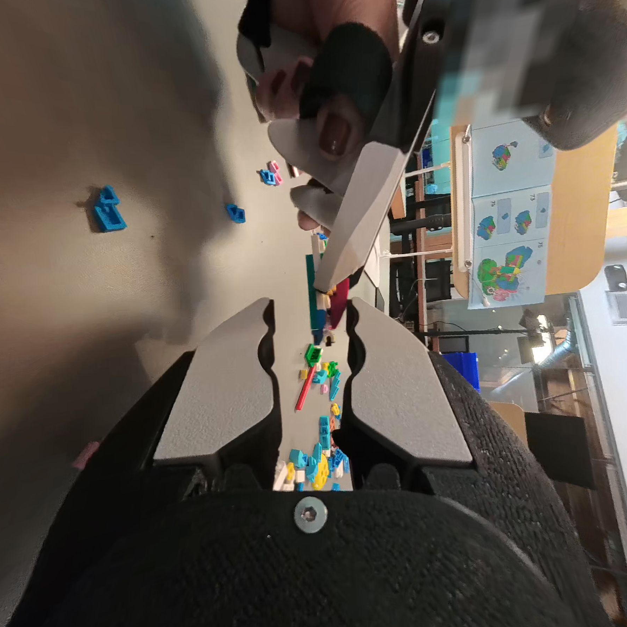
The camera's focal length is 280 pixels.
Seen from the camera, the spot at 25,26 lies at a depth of 8.8 centimeters.
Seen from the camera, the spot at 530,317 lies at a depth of 158.0 centimeters.
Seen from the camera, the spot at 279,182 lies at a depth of 22.5 centimeters.
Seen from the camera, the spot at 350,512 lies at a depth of 5.0 centimeters.
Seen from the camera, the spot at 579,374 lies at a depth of 328.9 centimeters.
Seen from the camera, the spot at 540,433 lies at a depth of 133.4 centimeters.
